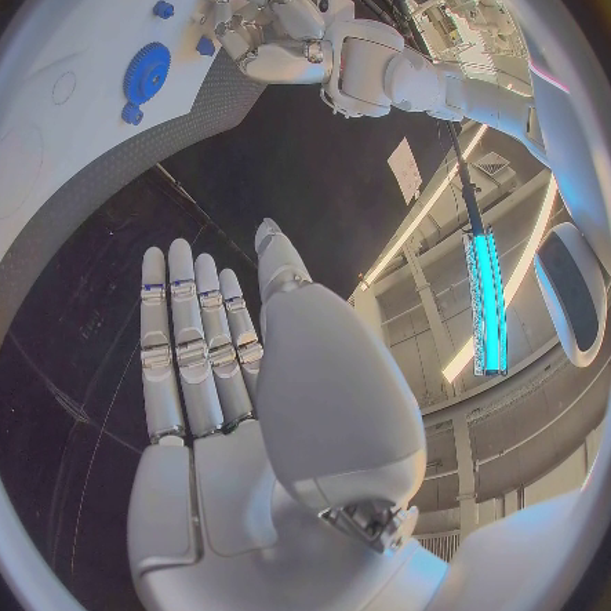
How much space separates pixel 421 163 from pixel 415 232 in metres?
1.767

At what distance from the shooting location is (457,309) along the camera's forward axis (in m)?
2.199

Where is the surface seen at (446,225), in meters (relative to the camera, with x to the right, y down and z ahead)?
(2.390, -1.066, 2.545)

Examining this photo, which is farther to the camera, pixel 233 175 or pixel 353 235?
pixel 353 235

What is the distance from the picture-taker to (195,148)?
0.661 metres

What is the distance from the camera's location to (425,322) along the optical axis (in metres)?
2.426

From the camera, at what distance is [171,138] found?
0.764 feet

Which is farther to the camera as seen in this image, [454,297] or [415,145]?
[454,297]

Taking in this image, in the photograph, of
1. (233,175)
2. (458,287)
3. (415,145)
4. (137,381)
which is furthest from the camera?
(458,287)

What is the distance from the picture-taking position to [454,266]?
2331 mm

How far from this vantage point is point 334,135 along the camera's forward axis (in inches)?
32.28

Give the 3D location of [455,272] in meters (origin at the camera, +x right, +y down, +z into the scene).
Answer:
(2.271, -0.392, 2.286)

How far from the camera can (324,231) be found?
1048 mm

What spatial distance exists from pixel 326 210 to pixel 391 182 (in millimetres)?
465

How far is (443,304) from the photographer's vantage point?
2385 millimetres

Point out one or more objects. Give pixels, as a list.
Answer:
- gear (145,72)

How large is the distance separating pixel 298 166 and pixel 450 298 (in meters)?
2.678

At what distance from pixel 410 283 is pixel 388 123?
7.054 feet
